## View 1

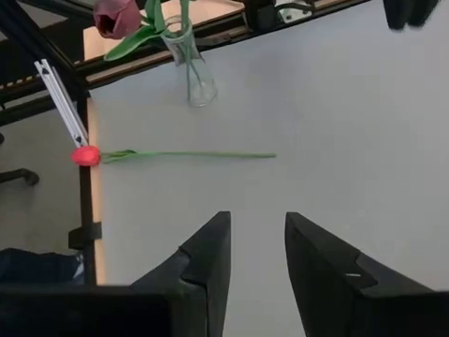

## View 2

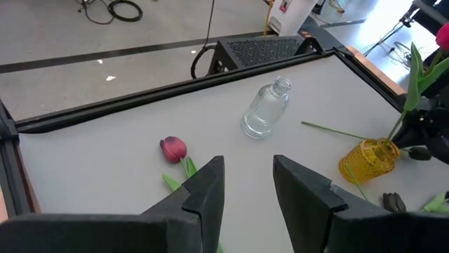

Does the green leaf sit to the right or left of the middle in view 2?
right
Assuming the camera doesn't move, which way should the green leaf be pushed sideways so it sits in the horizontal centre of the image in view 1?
right
